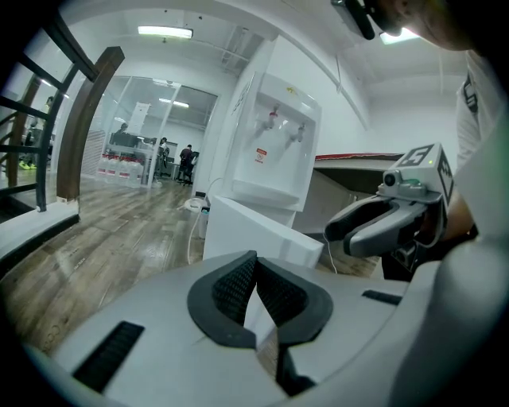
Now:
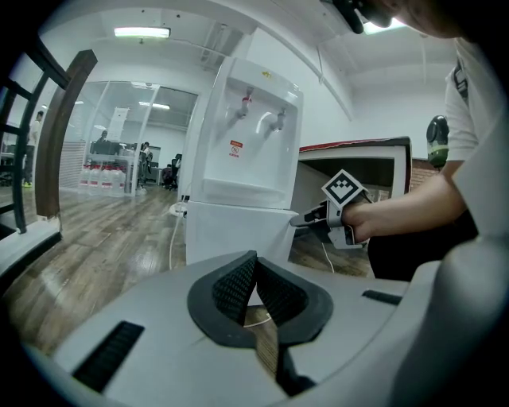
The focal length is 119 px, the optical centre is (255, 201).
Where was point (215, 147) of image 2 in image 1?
[245, 153]
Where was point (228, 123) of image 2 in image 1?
[256, 133]
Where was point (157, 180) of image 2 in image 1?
[171, 175]
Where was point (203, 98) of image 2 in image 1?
[222, 99]
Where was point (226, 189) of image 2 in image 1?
[251, 190]
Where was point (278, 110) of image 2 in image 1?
[299, 124]
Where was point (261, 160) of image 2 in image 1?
[281, 167]
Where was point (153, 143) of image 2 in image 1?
[170, 139]
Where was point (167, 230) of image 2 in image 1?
[182, 223]
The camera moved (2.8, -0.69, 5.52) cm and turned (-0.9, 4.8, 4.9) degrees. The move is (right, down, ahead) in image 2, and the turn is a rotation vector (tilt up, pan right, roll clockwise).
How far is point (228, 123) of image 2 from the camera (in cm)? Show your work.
In image 1: (256, 133)
Lens distortion: too large to triangulate
Depth by eye ≈ 28.3 cm
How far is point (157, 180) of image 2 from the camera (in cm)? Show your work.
In image 1: (171, 175)
Lens distortion: too large to triangulate
Depth by eye ≈ 400.2 cm
